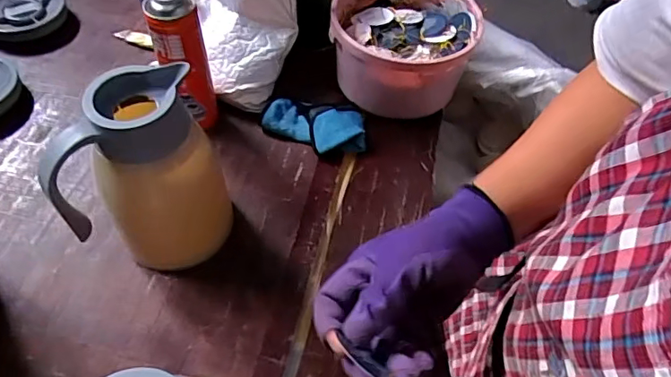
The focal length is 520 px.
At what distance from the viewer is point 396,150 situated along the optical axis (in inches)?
30.69

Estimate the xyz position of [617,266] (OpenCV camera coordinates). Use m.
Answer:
(0.123, 0.034, 0.225)

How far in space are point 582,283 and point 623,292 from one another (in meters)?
0.031

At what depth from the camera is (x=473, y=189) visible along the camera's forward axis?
0.386 metres

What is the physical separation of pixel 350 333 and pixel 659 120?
21.2 cm

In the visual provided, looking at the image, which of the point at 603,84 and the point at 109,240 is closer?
the point at 603,84

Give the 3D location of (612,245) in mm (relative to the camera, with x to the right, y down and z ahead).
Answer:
(127, 26, 235)

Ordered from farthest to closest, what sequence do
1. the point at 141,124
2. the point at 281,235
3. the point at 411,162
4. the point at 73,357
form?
the point at 411,162 > the point at 281,235 > the point at 73,357 > the point at 141,124

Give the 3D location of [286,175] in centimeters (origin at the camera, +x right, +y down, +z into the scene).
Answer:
(-7.1, -2.0, 74.9)

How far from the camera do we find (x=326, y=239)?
68.1cm

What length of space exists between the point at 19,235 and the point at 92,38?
427mm

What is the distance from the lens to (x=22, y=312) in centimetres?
61.8

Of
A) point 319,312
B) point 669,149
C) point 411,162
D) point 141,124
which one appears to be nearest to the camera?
point 669,149

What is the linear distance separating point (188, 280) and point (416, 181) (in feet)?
1.108

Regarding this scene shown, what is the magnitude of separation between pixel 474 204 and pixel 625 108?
132 millimetres

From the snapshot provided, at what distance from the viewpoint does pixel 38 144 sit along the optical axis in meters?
0.769

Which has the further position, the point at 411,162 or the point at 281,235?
the point at 411,162

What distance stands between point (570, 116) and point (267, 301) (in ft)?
1.324

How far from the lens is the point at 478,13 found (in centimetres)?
75.9

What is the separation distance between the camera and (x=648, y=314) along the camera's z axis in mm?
187

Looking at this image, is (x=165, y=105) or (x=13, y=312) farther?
(x=13, y=312)

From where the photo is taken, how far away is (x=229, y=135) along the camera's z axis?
0.791 metres

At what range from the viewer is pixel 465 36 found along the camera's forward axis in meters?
0.767
